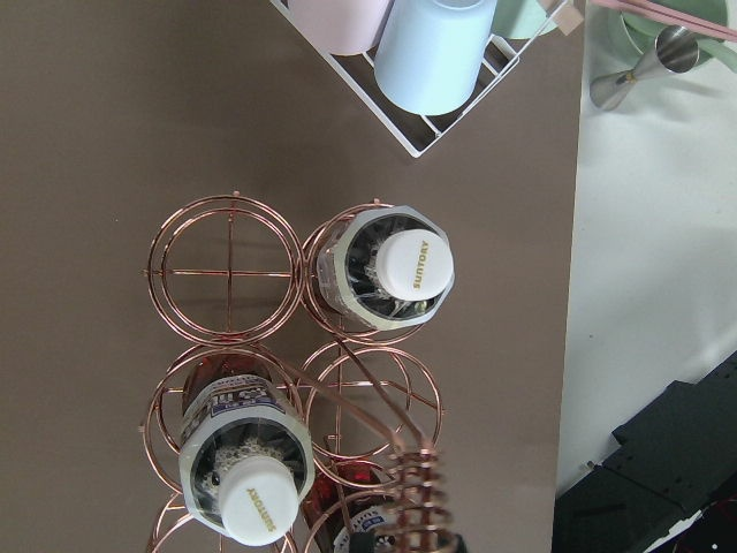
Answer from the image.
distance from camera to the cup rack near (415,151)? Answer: 46.8 centimetres.
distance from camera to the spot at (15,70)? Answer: 42.6 centimetres.
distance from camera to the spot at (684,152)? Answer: 63.4 centimetres.
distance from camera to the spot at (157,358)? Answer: 43.5 centimetres.
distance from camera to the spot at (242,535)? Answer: 21.8 centimetres.
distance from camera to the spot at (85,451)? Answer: 42.3 centimetres.
